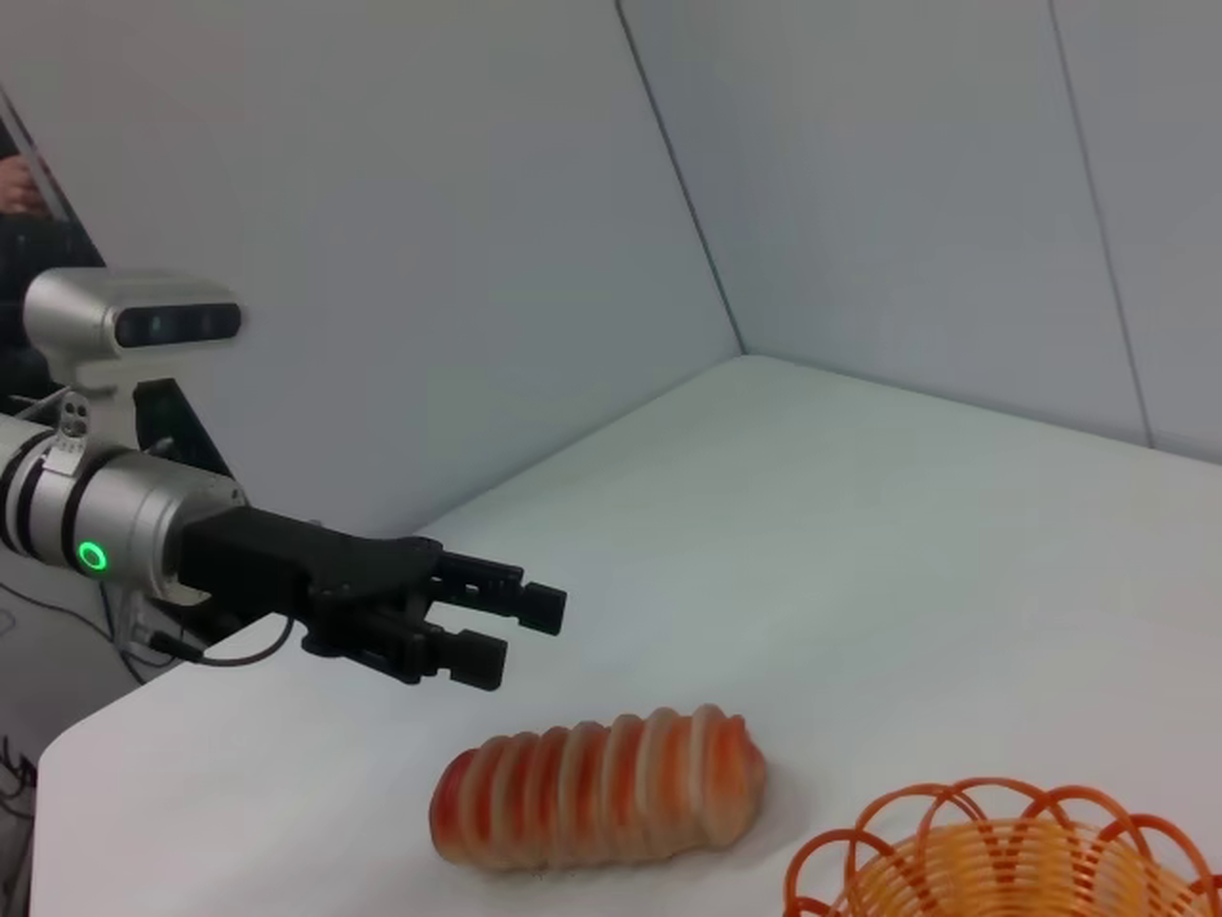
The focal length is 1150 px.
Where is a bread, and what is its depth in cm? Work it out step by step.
Pixel: (596, 784)
Opposite edges: (430, 822), (764, 769)
Span in the image = √((764 − 430)² + (822 − 769)²) = 338 px
True span ≈ 15.4 cm
Distance from the camera = focal length × true span ÷ span in the image = 1150 × 15.4 ÷ 338 = 52.4 cm
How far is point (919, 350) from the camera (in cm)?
79.4
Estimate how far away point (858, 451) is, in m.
0.78
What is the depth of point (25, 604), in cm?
181.1
